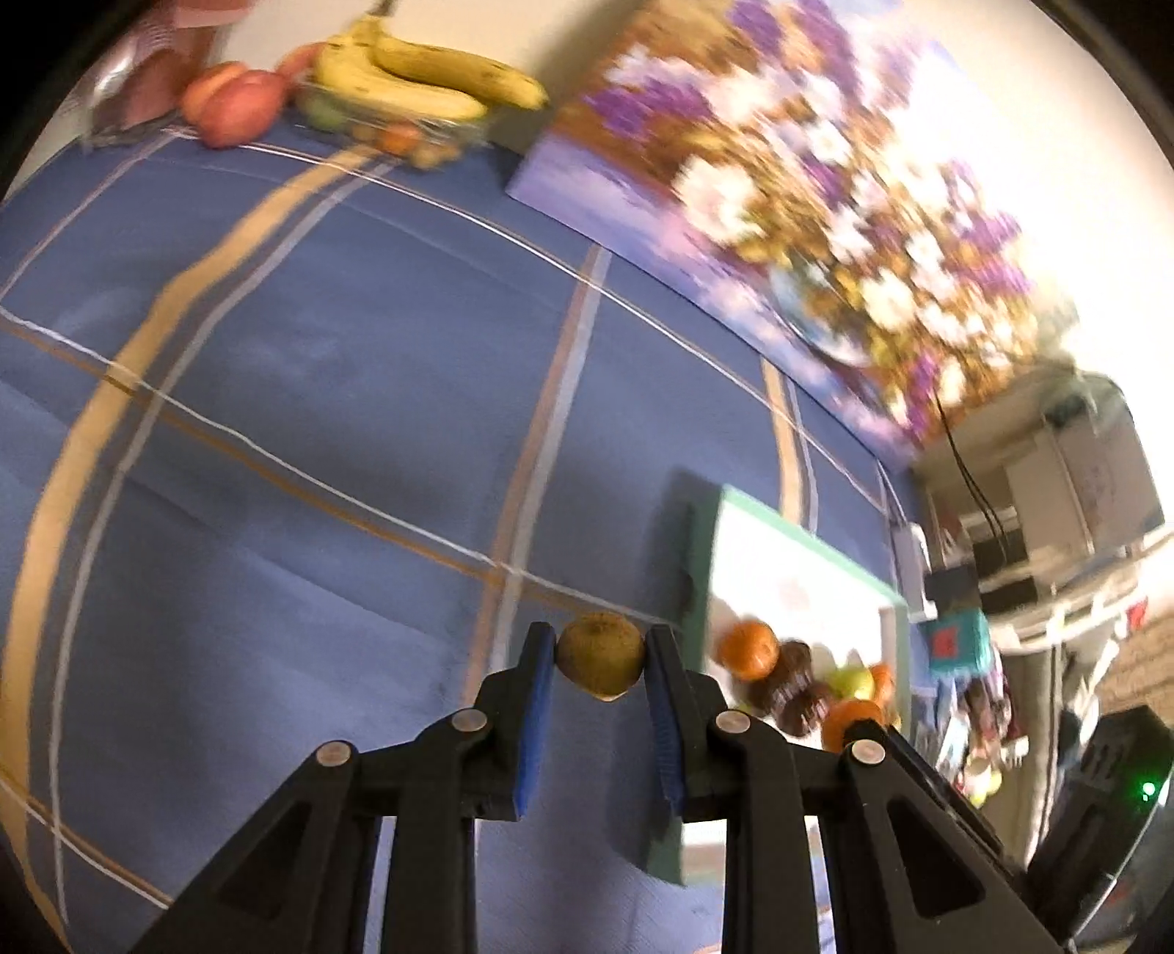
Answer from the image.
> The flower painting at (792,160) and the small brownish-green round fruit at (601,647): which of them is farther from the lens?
The flower painting.
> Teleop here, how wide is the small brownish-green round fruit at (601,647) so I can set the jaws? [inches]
0.9 inches.
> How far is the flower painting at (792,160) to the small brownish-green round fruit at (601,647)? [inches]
15.4 inches.
